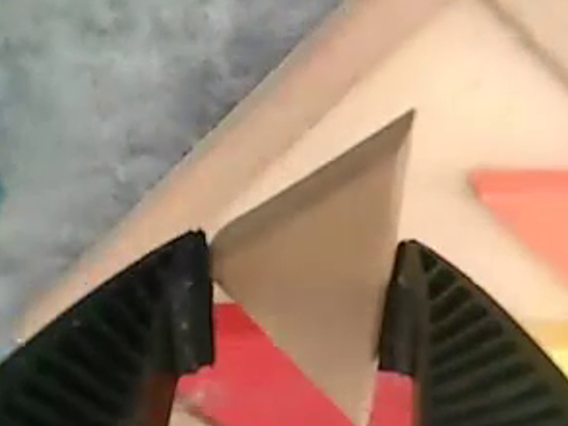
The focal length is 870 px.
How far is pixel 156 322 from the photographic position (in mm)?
108

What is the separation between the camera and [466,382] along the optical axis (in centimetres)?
9.9

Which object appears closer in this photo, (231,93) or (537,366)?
(537,366)

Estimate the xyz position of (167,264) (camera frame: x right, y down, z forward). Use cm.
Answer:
(-1.5, 0.7, 11.7)

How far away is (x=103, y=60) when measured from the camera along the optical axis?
0.496 ft

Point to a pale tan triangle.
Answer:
[332, 225]

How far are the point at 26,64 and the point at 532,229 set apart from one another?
0.309 ft

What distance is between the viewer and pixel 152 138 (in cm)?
16.0

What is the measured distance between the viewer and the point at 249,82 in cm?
15.3

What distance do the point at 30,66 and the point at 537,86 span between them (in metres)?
0.09

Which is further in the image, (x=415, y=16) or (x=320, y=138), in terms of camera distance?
(x=320, y=138)

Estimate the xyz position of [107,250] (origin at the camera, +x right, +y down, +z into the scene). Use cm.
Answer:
(-3.3, 0.7, 16.4)

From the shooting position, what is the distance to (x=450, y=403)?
0.314ft

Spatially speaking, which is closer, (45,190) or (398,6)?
(398,6)

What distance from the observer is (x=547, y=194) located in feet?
0.50

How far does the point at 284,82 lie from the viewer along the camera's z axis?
146 mm

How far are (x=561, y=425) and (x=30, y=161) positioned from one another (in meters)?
0.11

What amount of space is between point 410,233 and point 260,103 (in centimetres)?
4.0
